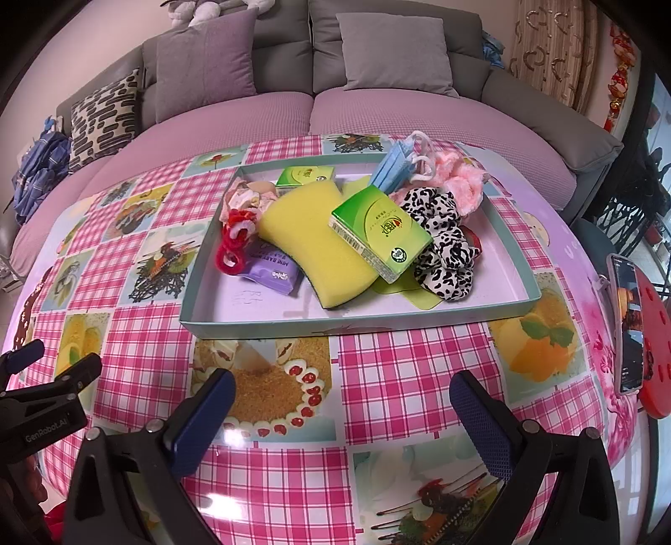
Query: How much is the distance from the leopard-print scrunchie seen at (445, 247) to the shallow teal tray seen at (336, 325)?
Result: 98 millimetres
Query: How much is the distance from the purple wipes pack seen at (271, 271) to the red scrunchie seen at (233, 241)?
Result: 41 millimetres
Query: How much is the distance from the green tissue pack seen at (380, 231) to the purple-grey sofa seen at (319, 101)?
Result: 764 millimetres
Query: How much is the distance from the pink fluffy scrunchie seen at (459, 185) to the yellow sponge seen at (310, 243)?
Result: 141 millimetres
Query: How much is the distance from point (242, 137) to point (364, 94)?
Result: 421 millimetres
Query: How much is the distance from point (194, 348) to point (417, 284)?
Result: 197 millimetres
